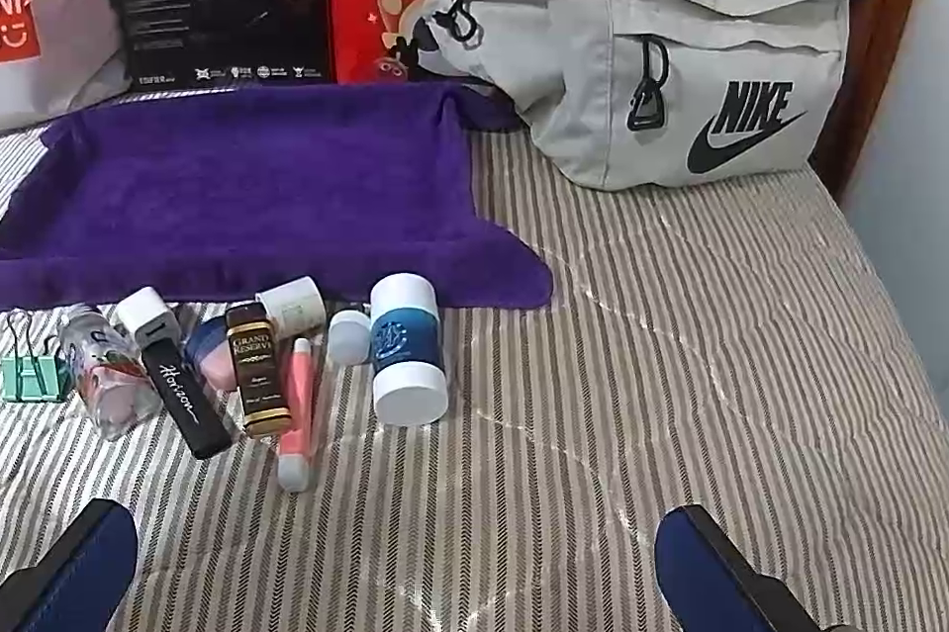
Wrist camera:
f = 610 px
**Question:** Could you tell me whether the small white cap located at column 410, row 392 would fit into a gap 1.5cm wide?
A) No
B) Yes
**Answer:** A)

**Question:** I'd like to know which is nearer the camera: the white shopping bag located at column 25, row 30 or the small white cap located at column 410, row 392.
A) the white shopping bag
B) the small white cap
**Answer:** B)

